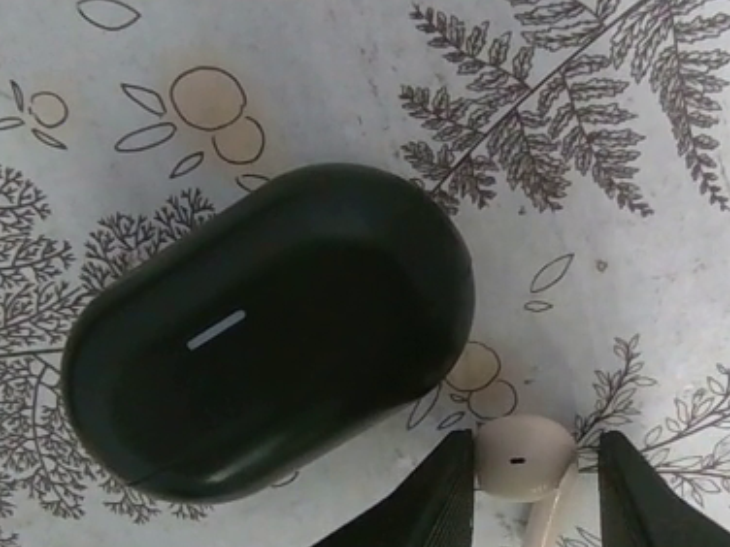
**Looking at this photo, what's the depth of the spot at pixel x=521, y=476? Give it in metres.**
0.141

**0.09 metres: is the spot at pixel x=412, y=22 farther than that from the camera? Return a boolean.**
true

**Between the spot at pixel x=412, y=22 and the spot at pixel x=321, y=468, what's the distance? Give it in metres.**
0.079

**What is the depth value of the spot at pixel x=296, y=117? Give it in metres.**
0.138

**Looking from the camera, how much further away is the spot at pixel x=20, y=385 than the spot at pixel x=624, y=282? Give it in metres.**
0.023

**the depth at the spot at pixel x=321, y=468? Give it in metres.**
0.156

**How far back from the lens is the spot at pixel x=142, y=183? Give it in metres.**
0.145

